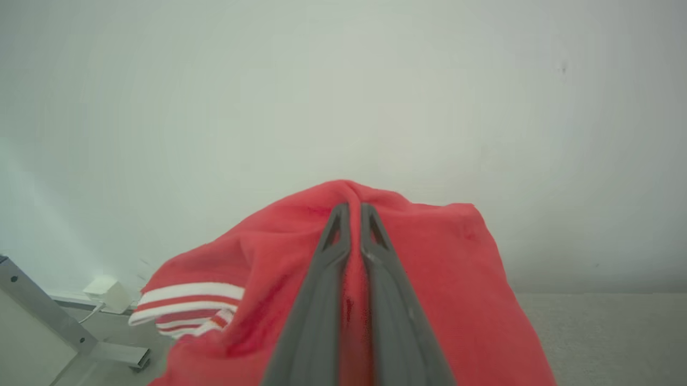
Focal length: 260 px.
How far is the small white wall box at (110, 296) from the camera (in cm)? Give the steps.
True size ~ 12.0 cm
Endpoints: (93, 279), (125, 310)
Apparent size = sqrt((125 - 93)**2 + (310 - 279)**2) = 45 px
Distance from the camera = focal length * true size / apparent size = 260 * 12.0 / 45 = 69.3 cm
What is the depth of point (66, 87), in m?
0.418
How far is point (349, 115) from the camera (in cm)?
37.2
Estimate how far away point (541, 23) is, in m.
0.286
